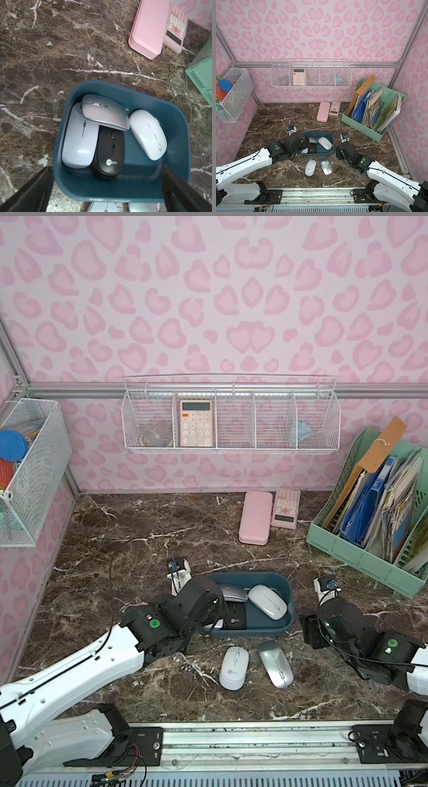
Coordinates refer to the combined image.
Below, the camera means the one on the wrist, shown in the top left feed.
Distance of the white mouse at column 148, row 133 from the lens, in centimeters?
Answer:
I'd estimate 24.6 centimeters.
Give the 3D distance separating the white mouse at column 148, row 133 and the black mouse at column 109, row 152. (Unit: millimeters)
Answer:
Best guess: 91 millimeters.
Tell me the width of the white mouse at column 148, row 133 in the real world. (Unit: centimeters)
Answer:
Roughly 6.0 centimeters.
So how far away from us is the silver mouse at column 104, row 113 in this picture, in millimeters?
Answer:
Around 211 millimeters.
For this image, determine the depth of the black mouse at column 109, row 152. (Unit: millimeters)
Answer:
213 millimeters.
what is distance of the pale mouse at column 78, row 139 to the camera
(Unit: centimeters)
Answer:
Somewhere near 20.3 centimeters.
